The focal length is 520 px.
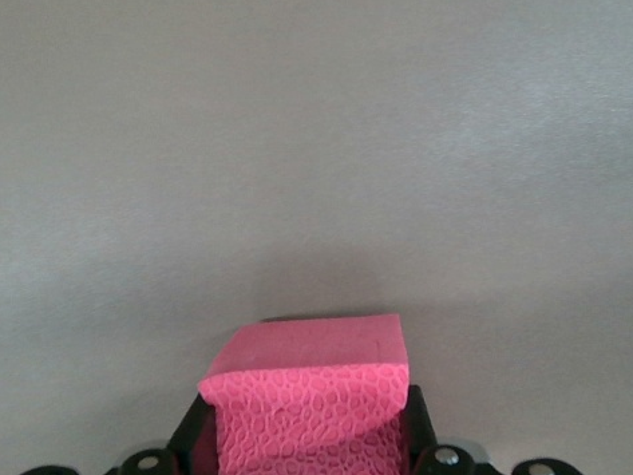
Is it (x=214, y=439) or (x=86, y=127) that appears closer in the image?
(x=214, y=439)

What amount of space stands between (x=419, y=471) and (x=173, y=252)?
13.6cm

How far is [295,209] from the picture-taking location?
0.676 ft

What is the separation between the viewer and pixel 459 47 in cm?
19.7

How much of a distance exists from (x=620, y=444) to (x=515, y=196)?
4.20 inches

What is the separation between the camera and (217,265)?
210mm

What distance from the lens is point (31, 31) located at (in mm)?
213

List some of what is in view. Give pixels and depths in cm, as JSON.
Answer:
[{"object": "red cube", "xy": [311, 427], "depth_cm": 14.2}]

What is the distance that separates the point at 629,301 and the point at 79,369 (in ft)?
0.73

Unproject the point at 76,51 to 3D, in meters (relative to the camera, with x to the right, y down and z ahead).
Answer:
(-0.097, -0.075, 0.211)

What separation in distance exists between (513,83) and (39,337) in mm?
216

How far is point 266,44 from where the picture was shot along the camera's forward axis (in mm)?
204

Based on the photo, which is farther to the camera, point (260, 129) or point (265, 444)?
point (260, 129)

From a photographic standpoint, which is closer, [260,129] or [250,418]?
[250,418]

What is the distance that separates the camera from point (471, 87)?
0.20 m

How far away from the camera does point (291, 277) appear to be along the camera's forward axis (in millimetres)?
208

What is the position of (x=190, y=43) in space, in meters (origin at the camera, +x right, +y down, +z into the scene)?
(-0.050, -0.078, 0.207)

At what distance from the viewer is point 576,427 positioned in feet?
0.66
